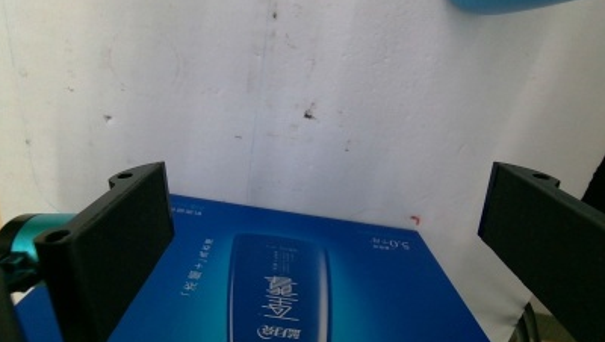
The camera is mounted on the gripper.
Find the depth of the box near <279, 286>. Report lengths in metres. approx. 0.194 m
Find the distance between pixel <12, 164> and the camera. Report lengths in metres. approx. 0.259 m
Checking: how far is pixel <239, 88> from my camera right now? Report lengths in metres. approx. 0.247 m
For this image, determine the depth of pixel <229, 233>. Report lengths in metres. approx. 0.234 m
